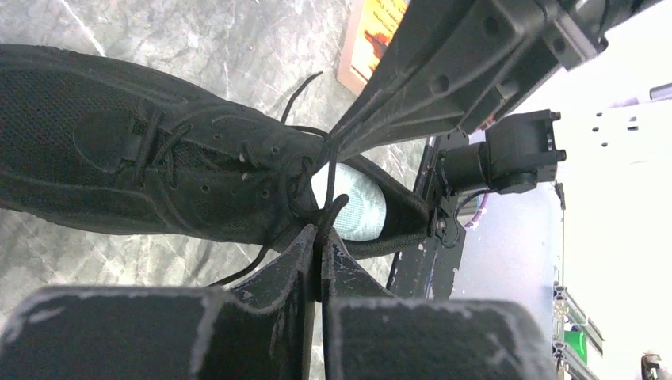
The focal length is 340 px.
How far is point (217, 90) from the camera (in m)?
0.282
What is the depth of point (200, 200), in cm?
18.1
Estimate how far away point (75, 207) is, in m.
0.168
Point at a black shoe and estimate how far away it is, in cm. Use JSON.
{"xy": [136, 156], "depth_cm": 17.0}
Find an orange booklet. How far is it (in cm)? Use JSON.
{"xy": [376, 15], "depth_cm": 42.2}
